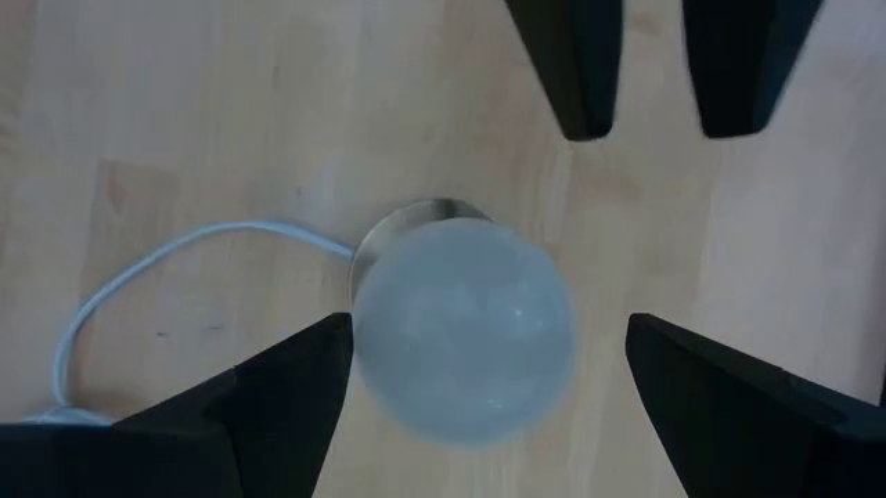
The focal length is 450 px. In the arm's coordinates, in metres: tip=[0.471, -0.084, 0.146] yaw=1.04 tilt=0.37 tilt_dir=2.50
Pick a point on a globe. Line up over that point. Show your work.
Globe: pixel (464, 332)
Spot straight below the gripper: (490, 326)
Gap right in the image ≈ -0.007 m
Gap up in the image ≈ -0.002 m
Image right, in the arm's axes = (cos(yaw), sin(yaw)) = (cos(1.04), sin(1.04)) = (0.506, 0.862)
Image up, in the arm's axes = (-sin(yaw), cos(yaw)) = (-0.862, 0.506)
Move = gap right · image right + gap up · image up = -0.007 · (0.506, 0.862) + (-0.002) · (-0.862, 0.506) = (-0.002, -0.007) m
Target = tip + move = (0.471, -0.084) + (-0.002, -0.007) = (0.469, -0.091) m
Length of the move = √((-0.002)² + (-0.007)²) = 0.007 m
Already lined up (within 0.02 m)? 0.007 < 0.02, so yes
